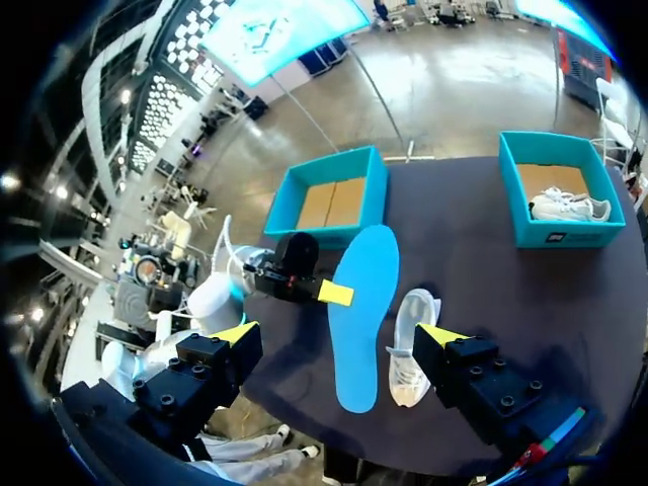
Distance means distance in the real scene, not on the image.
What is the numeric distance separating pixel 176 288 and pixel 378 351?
2.56 m

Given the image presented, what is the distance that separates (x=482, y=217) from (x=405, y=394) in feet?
1.64

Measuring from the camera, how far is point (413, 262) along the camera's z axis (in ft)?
1.84

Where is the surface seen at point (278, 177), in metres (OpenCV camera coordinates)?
(-0.796, -0.958, 2.677)

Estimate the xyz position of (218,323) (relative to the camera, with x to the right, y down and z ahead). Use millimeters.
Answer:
(-231, 143, 347)

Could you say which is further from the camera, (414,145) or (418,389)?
(414,145)

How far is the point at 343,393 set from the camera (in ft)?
0.81

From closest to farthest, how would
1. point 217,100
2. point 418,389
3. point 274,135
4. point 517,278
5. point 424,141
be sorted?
1. point 418,389
2. point 517,278
3. point 424,141
4. point 274,135
5. point 217,100

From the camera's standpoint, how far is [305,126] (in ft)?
9.77

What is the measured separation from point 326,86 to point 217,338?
15.497 ft

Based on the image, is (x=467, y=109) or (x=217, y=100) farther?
(x=217, y=100)

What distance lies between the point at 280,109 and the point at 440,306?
5.11m

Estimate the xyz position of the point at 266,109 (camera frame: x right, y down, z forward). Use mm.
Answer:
(-1921, -3744, 4619)

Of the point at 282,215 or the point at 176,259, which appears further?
the point at 176,259

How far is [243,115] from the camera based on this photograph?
5137mm

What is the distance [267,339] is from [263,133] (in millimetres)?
4391

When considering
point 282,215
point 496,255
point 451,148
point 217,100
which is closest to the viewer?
point 496,255

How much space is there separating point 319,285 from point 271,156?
133.79 inches

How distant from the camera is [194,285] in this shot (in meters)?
2.82

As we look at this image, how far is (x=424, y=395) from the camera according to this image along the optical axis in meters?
0.40

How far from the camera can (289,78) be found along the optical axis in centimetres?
400.7

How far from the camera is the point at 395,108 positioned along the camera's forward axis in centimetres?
207.8

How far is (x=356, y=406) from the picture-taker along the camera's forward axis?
0.770 ft
